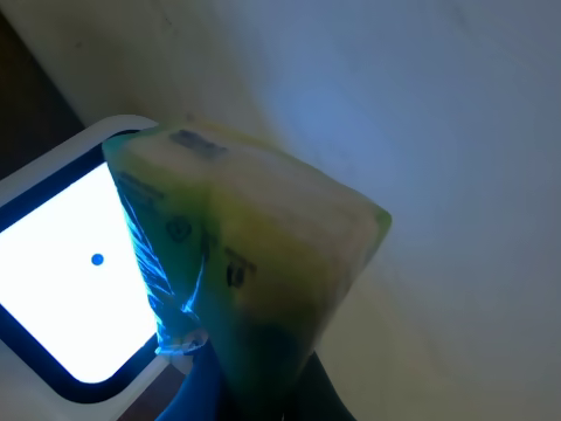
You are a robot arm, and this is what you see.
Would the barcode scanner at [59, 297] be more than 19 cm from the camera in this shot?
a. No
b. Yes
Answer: a
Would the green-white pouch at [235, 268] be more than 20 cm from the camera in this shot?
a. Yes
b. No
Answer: b
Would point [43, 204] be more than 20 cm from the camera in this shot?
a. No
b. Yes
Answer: a
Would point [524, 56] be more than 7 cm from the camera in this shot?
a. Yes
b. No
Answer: a
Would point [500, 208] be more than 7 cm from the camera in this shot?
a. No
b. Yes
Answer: b
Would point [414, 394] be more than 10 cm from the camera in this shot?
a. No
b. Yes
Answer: b
